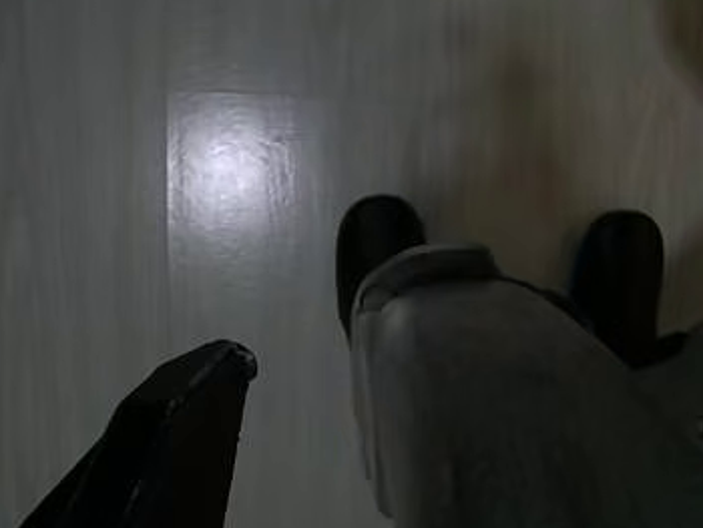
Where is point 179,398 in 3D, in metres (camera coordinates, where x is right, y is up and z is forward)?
(-0.018, -0.015, 0.091)

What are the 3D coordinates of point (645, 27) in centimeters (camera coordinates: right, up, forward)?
(21.4, 17.3, 58.2)

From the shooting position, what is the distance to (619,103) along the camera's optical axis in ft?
1.94

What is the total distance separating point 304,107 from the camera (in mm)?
591

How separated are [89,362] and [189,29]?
0.25 metres

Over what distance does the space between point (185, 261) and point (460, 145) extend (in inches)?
8.48

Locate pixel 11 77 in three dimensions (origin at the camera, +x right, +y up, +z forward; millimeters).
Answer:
(-230, 127, 588)

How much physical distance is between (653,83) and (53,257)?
452mm

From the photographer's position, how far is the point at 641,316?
0.59 metres

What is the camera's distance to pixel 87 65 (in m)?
0.59

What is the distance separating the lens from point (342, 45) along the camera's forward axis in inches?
23.01

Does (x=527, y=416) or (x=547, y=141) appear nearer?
(x=527, y=416)

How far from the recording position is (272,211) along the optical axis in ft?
1.97

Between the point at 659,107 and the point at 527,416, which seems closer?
the point at 527,416

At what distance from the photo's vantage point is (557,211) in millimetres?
601

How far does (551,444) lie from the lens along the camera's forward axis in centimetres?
14.5

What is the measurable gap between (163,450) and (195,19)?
0.54 meters

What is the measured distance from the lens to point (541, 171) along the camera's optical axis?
0.60 metres

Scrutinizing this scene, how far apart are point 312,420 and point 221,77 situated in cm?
25.7

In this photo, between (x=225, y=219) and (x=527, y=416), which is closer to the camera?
(x=527, y=416)
